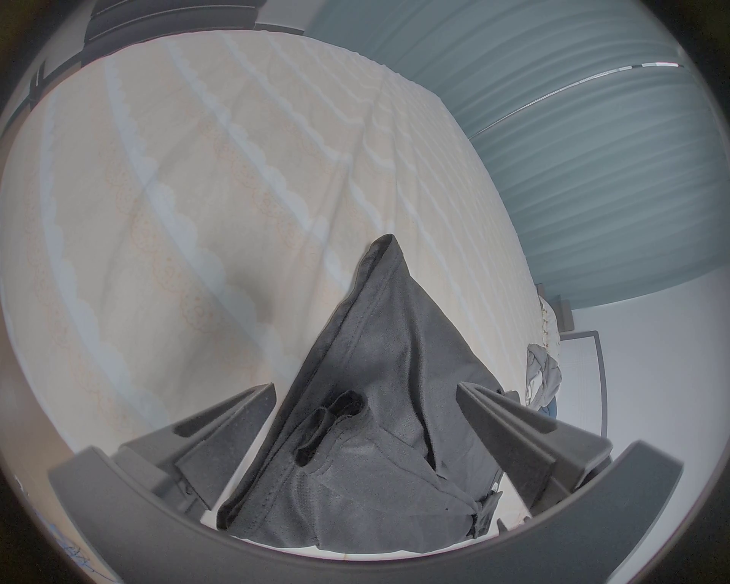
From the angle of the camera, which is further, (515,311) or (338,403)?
(515,311)

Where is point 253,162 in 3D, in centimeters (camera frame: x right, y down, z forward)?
(-8.4, -10.0, 12.3)

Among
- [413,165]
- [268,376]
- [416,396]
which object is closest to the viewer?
[268,376]

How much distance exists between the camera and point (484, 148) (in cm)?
98.2

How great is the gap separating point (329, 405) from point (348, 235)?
13.2cm

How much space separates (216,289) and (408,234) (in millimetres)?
195

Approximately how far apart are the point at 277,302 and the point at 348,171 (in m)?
0.149

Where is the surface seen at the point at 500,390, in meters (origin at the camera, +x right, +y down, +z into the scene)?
(0.267, 0.191, 0.311)

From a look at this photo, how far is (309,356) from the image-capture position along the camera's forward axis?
0.406 ft

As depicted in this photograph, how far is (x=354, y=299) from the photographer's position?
0.492 feet

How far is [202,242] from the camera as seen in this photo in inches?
3.76

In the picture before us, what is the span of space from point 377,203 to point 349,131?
10.5cm

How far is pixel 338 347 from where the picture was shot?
133 mm

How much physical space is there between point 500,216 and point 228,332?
936 millimetres

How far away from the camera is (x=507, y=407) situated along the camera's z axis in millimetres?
61

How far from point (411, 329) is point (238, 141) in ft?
0.710

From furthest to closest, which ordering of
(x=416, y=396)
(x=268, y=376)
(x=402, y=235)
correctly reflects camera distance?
(x=402, y=235)
(x=416, y=396)
(x=268, y=376)

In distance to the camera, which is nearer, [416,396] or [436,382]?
[416,396]

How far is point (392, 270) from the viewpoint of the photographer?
0.166 m

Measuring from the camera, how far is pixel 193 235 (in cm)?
9.2

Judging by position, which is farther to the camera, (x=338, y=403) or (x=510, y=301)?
(x=510, y=301)

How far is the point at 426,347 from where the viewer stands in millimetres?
184

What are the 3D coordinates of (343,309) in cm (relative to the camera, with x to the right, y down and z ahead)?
(-1.4, 1.3, 14.4)
